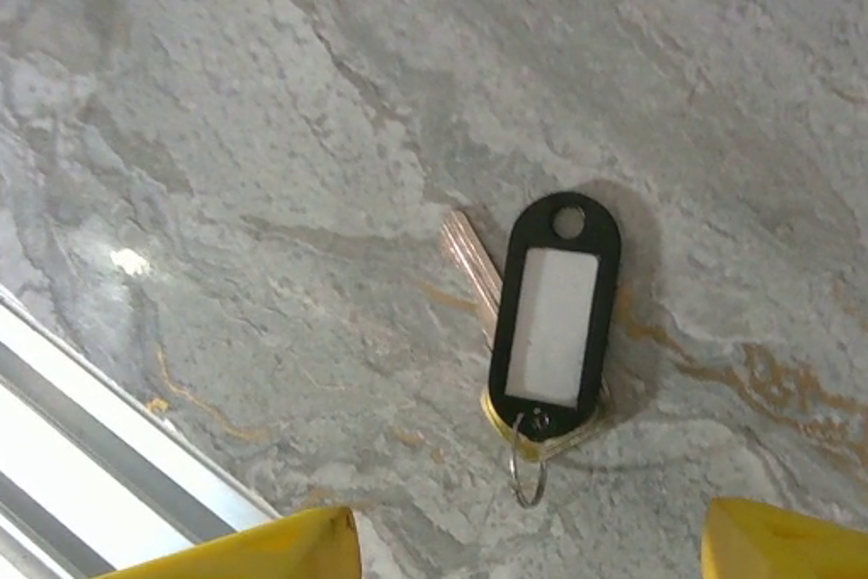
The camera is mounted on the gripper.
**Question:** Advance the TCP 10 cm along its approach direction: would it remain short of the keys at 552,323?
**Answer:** no

